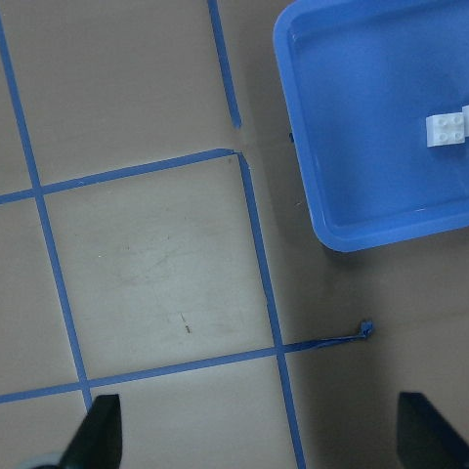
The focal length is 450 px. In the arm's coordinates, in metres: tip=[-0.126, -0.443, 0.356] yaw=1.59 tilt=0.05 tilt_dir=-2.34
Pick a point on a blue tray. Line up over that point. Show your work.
Blue tray: pixel (367, 67)
Spot straight below the gripper: (251, 262)
Offset right in the picture ≈ 0.130 m
Offset up in the picture ≈ 0.212 m
Picture right, in the arm's axes = (cos(yaw), sin(yaw)) = (cos(1.59), sin(1.59)) = (-0.019, 1.000)
Picture up, in the arm's axes = (-sin(yaw), cos(yaw)) = (-1.000, -0.019)
Move = offset right * picture right + offset up * picture up = 0.130 * (-0.019, 1.000) + 0.212 * (-1.000, -0.019) = (-0.214, 0.126) m
Goal = tip + move = (-0.126, -0.443) + (-0.214, 0.126) = (-0.340, -0.317) m
Length of the move = sqrt((-0.214)^2 + 0.126^2) = 0.248 m
Already lined up (within 0.02 m)? 0.248 >= 0.02, so no
